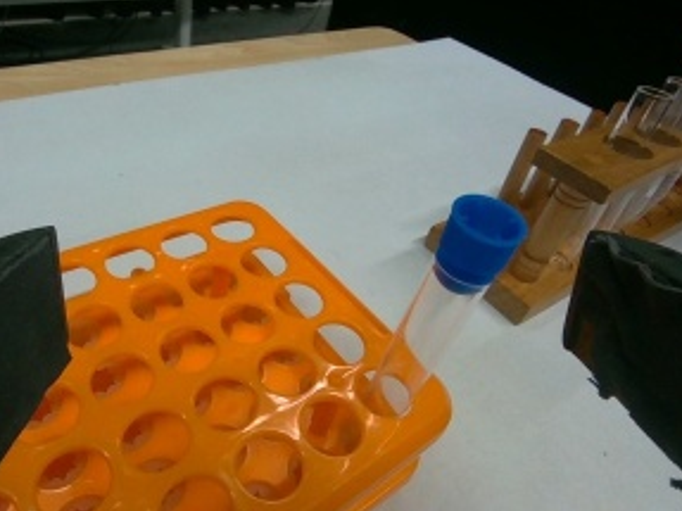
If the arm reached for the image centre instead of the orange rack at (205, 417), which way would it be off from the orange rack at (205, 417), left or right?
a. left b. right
b
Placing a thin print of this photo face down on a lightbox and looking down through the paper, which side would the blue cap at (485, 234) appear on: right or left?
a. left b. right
a
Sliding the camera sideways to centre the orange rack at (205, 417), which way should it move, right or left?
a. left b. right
a
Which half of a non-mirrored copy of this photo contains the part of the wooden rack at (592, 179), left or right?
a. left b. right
b
